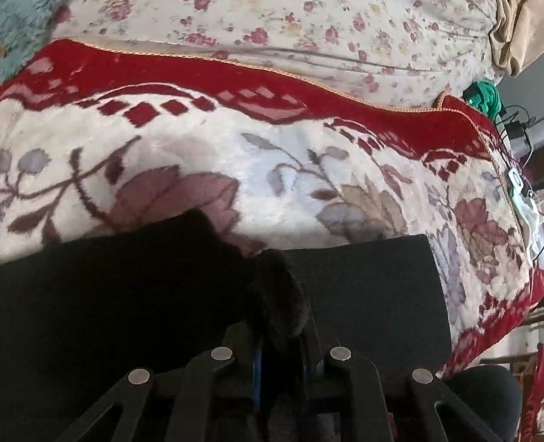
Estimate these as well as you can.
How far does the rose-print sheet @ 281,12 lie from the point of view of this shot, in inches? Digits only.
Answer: 11.2
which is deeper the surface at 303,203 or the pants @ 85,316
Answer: surface at 303,203
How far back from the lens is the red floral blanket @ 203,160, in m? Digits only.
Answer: 0.200
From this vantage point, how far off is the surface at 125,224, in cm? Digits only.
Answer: 14.8
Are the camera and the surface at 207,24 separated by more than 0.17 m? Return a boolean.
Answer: true
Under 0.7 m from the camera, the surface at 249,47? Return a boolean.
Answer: true
